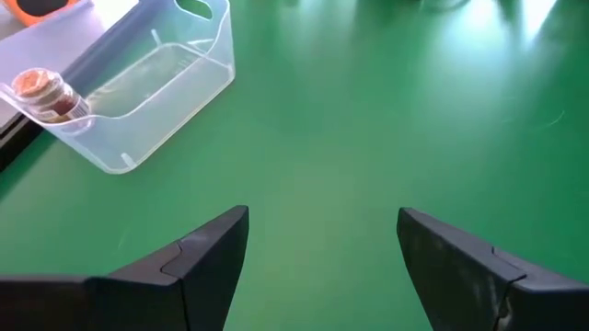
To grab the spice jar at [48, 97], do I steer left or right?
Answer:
left
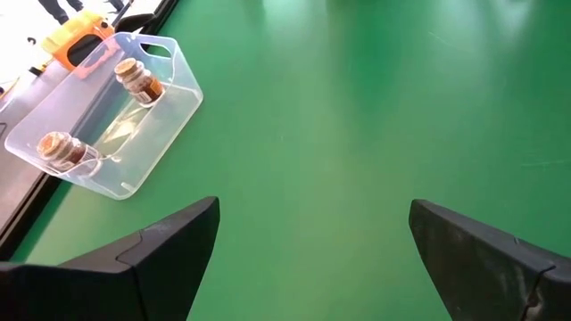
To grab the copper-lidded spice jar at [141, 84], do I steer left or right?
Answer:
left
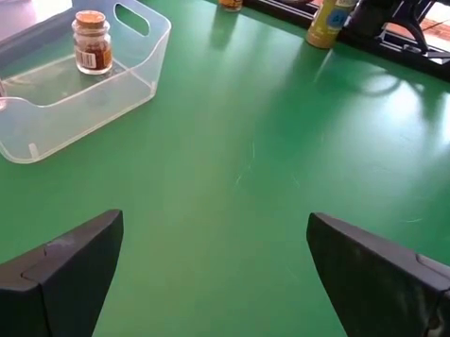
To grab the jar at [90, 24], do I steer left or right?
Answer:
left
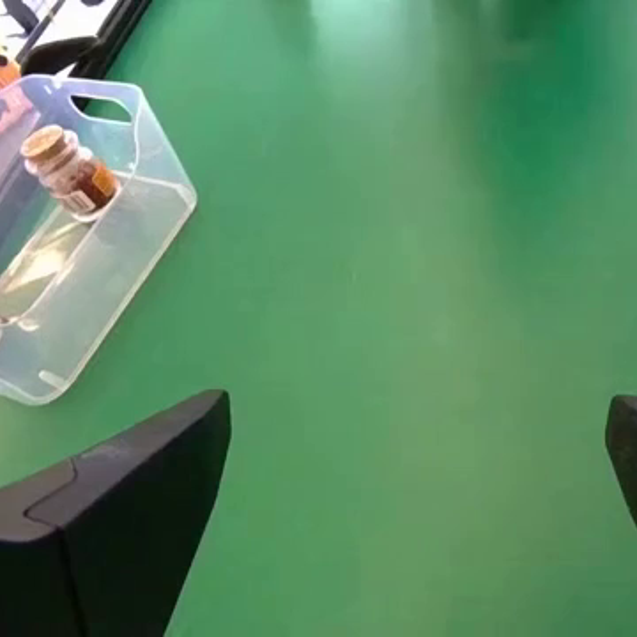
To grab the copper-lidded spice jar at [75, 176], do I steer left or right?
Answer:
left
